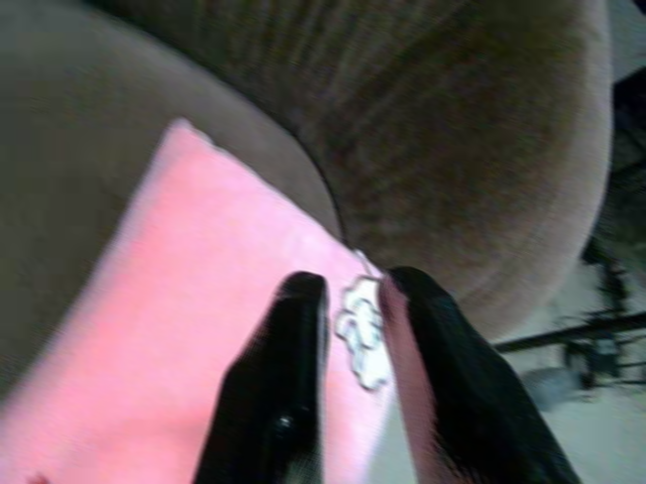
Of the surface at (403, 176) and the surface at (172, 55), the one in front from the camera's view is the surface at (403, 176).
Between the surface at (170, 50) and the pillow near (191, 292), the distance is 38 centimetres.
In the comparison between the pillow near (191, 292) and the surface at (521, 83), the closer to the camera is the pillow near (191, 292).
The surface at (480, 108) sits 38 centimetres from the camera.
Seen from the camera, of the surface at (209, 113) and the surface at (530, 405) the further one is the surface at (209, 113).
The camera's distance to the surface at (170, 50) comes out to 52 centimetres.
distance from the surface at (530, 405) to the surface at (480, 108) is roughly 36 centimetres
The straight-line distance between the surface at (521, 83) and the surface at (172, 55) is 41 centimetres.
